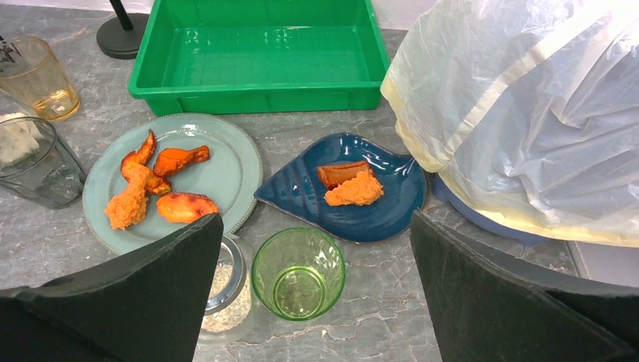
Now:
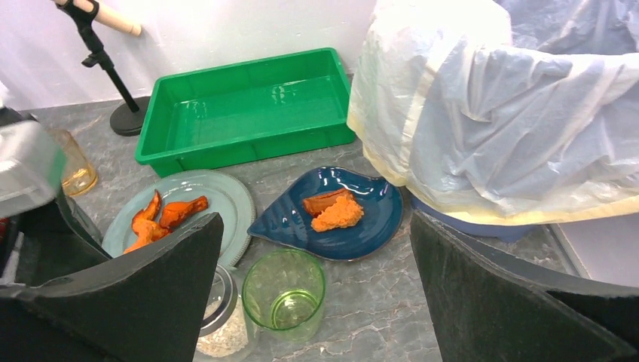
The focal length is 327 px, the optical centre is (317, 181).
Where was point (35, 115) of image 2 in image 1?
[3, 12]
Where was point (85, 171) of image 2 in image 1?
[65, 93]
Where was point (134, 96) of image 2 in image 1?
[128, 10]
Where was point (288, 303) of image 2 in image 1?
[290, 277]
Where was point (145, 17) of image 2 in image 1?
out of view
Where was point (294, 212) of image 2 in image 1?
[306, 179]
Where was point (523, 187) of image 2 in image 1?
[583, 203]
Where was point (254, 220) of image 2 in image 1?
[261, 183]
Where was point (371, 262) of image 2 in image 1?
[383, 245]
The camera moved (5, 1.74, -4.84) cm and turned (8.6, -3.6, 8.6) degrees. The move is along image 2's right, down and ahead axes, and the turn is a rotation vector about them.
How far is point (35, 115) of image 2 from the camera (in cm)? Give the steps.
Same point in image 1: (3, 12)
Lens distortion: small
Without the rotation = (3, 12) rotated by (-8.6, 3.6, -8.6) degrees = (39, 118)
Parallax in x = 39 − 35 = 4 px, too small to triangulate
Depth by eye ≈ 73.1 cm
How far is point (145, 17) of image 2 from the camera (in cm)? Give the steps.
Same point in image 1: out of view, so can't triangulate
Depth by eye ≈ 61.6 cm
